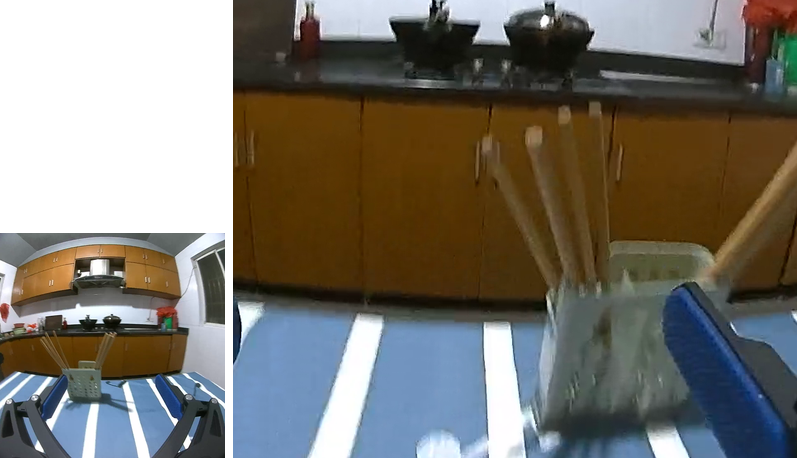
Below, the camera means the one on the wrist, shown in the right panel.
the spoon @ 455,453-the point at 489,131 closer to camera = spoon @ 455,453
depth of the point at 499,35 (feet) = 6.4
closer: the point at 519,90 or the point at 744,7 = point at 519,90
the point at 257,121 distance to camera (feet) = 4.7
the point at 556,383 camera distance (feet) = 1.3
